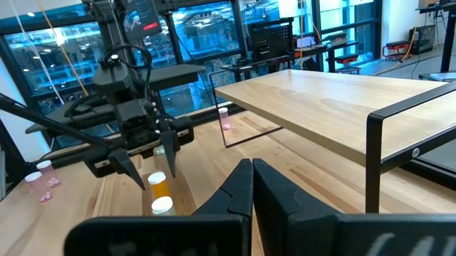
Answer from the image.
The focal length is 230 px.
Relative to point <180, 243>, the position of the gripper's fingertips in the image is higher.
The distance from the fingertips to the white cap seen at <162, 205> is 0.229 metres.
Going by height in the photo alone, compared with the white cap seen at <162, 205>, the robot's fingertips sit higher.
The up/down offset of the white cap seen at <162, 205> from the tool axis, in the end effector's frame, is 0.141 metres down.
